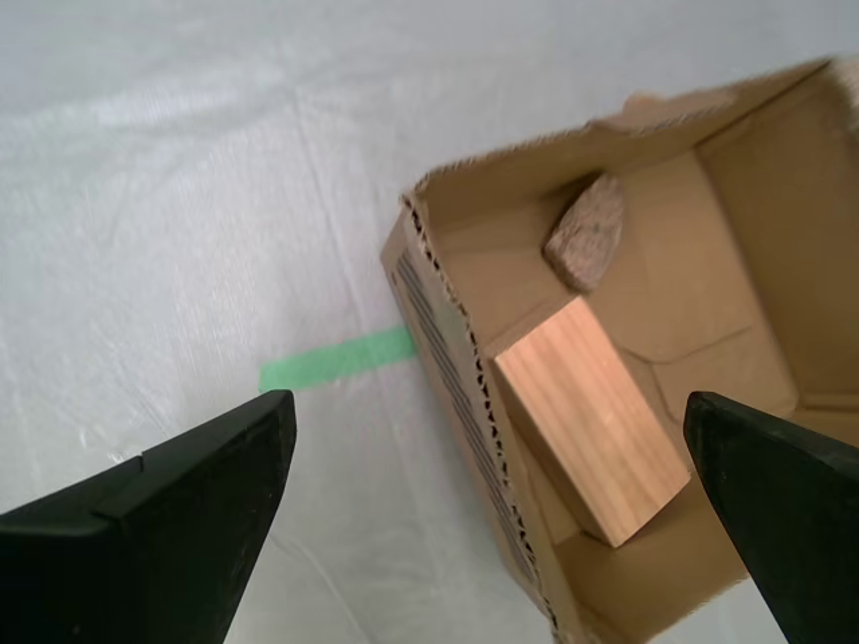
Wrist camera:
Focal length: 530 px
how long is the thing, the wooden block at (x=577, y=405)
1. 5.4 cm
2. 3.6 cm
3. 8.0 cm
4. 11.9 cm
4
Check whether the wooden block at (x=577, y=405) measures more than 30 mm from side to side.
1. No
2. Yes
2
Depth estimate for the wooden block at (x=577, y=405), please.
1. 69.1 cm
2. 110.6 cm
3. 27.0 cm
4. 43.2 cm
3
